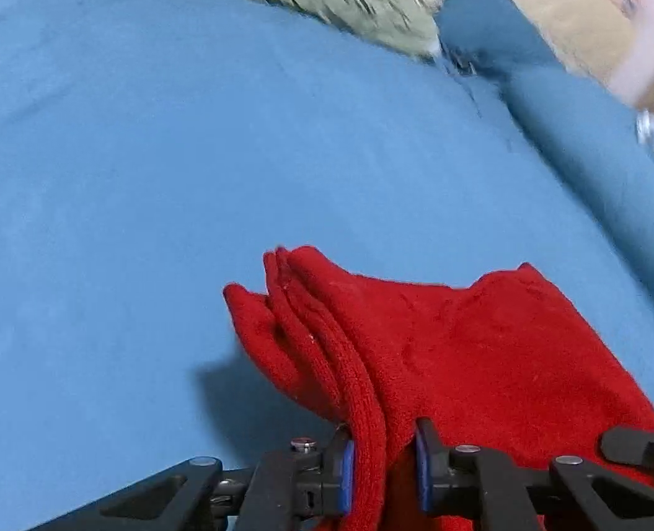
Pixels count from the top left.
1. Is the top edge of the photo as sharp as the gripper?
No, it looks blurrier.
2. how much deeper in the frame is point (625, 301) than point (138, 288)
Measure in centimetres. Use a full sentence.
Compared with point (138, 288), point (625, 301) is farther from the lens by 31.8 centimeters.
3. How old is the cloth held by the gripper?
Can't tell from the photo.
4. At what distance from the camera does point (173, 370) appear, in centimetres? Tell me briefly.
The z-distance from the camera to point (173, 370) is 24.0 centimeters.
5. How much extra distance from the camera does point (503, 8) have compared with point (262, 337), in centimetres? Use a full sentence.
The camera's distance to point (503, 8) is greater than its distance to point (262, 337) by 111.0 centimeters.
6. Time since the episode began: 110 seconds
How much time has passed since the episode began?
110 seconds have passed since the episode began.
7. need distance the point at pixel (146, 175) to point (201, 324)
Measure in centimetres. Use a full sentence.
Measured point to point, the point at pixel (146, 175) and point (201, 324) are 15.3 centimeters apart.
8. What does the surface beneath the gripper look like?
It is a broad, soft-looking surface covered in plain blue fabric.
